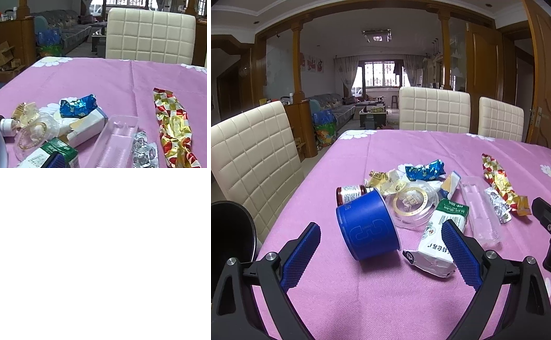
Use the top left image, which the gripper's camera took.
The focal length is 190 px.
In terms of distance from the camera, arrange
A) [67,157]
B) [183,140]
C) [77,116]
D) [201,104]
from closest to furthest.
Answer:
1. [67,157]
2. [183,140]
3. [77,116]
4. [201,104]

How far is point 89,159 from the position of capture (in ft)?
0.807

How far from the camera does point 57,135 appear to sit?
0.896ft

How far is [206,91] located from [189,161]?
0.306m

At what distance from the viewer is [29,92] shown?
0.459 metres

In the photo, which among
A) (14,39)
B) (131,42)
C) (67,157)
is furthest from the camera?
(14,39)

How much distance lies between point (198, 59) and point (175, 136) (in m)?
1.686

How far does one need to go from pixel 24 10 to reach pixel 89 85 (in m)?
2.177

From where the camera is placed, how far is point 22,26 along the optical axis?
213.5 cm

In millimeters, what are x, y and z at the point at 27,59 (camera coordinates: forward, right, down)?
(2299, -1007, -334)

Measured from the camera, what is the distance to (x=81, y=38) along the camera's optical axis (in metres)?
4.160

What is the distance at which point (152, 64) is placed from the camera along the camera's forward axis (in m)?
0.653

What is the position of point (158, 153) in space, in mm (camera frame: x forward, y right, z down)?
(261, 81, 106)

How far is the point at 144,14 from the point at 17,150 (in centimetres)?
71.8

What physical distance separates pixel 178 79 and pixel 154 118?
23.8 cm

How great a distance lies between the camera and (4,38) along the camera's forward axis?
2.210m

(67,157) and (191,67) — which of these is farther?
(191,67)

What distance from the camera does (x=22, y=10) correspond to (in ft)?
7.001

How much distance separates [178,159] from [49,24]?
411.5cm

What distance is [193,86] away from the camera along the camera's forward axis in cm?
49.0

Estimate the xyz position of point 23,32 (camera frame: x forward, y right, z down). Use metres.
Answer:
(2.165, -1.041, -0.656)

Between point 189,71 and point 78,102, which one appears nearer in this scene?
point 78,102

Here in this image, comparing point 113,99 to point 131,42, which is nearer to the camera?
point 113,99
